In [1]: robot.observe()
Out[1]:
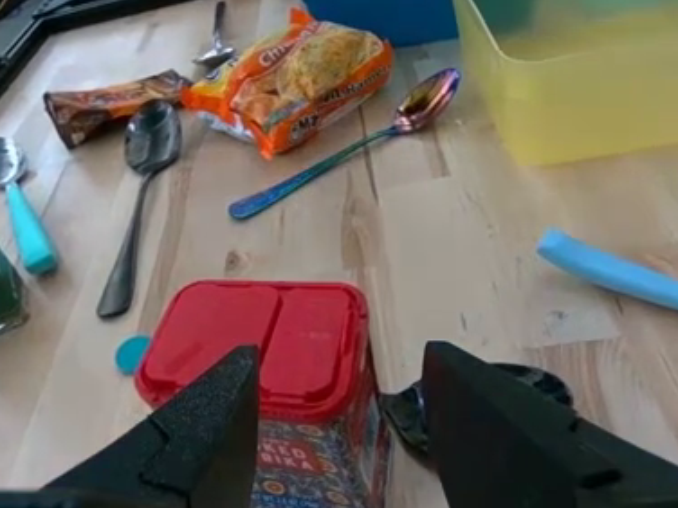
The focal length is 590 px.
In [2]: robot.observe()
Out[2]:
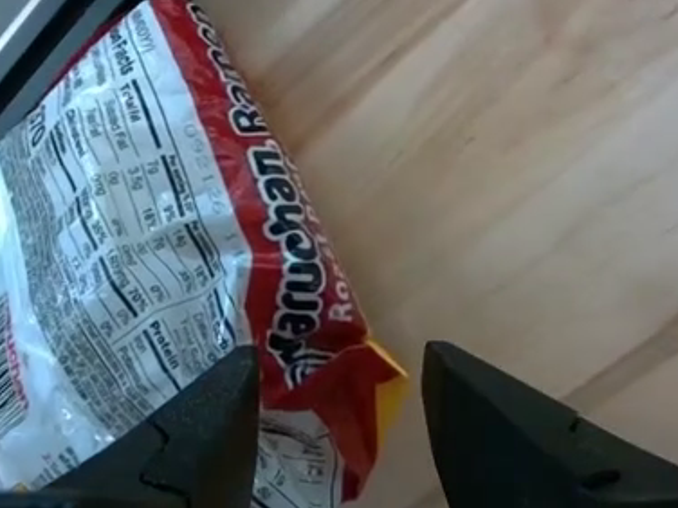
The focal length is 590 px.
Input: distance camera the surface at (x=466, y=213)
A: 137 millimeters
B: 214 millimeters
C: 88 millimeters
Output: A
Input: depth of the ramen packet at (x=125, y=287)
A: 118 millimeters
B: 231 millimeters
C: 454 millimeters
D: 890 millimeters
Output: A
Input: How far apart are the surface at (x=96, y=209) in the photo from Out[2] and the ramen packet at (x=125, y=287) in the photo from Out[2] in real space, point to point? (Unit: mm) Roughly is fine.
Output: 18 millimeters
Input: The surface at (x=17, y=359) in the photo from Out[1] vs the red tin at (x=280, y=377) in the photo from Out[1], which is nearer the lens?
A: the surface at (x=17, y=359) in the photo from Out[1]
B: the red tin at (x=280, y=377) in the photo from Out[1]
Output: B
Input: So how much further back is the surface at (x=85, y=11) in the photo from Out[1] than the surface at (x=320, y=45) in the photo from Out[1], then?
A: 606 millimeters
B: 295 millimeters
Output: B
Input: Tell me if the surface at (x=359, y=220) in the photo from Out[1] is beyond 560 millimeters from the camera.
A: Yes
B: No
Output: B
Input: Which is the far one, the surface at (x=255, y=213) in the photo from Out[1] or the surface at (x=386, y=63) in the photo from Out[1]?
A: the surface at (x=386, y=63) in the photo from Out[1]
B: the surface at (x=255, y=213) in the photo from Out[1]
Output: A
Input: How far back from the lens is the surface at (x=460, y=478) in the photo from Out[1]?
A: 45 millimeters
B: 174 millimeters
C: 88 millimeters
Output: C
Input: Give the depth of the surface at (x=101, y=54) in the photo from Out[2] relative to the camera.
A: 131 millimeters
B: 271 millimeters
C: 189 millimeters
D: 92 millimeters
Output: A
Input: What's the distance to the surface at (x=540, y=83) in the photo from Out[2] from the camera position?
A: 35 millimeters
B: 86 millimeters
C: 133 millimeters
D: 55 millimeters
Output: C
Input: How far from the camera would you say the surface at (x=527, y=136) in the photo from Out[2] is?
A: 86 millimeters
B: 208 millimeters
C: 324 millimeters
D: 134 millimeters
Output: D
